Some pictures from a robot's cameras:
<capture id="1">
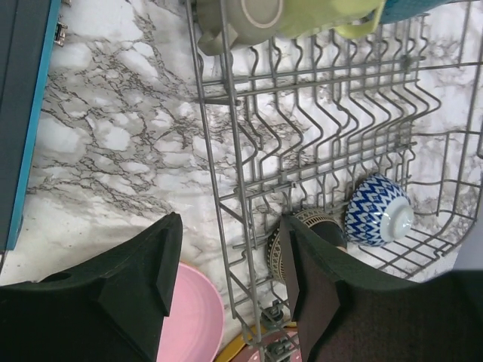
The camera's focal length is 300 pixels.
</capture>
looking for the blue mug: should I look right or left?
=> right
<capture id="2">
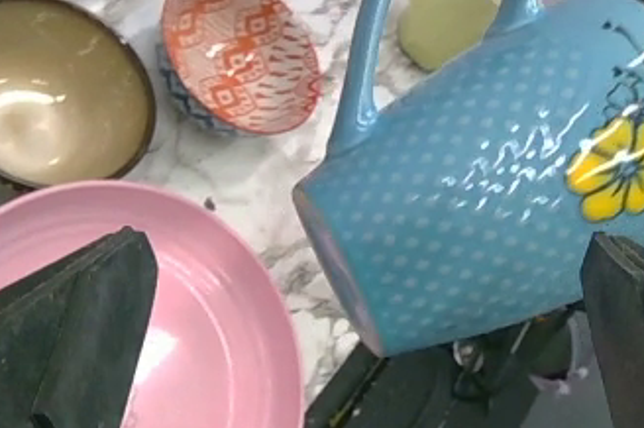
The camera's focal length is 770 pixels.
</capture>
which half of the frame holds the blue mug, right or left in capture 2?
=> right
